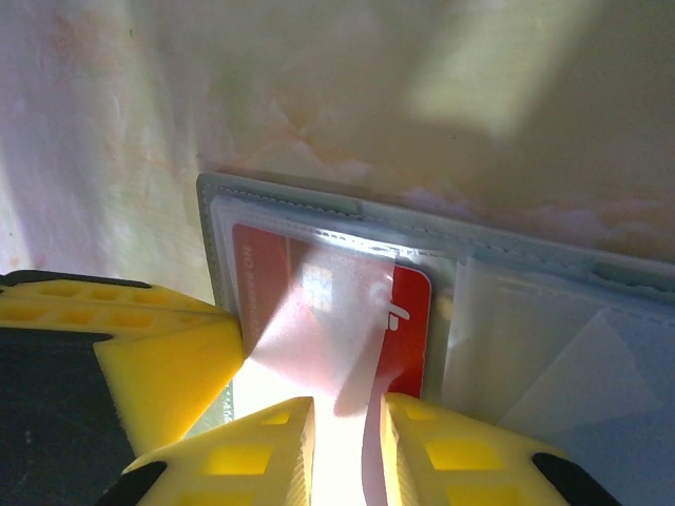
How far is the red card at column 316, row 307 from the tool's pointing line, up or down, in the wrist camera image? (in centimetres)
Answer:
2.0 centimetres up relative to the gripper axis.
depth of the red card at column 316, row 307
(in centimetres)
Answer:
Around 9.7 centimetres.
